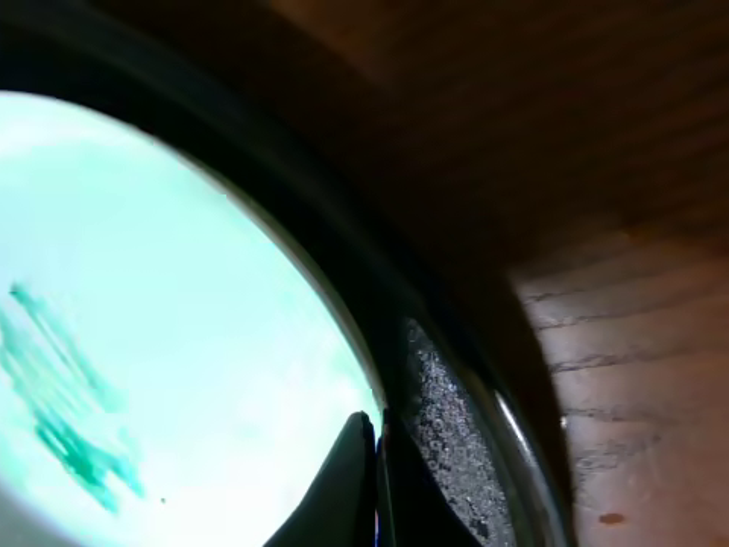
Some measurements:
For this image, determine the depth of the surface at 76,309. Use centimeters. 14.5 centimeters
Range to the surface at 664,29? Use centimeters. 8.9 centimeters
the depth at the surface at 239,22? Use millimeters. 110 millimeters
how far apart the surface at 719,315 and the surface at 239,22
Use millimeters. 123 millimeters
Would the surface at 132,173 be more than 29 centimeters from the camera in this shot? No
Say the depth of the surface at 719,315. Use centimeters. 10.3 centimeters
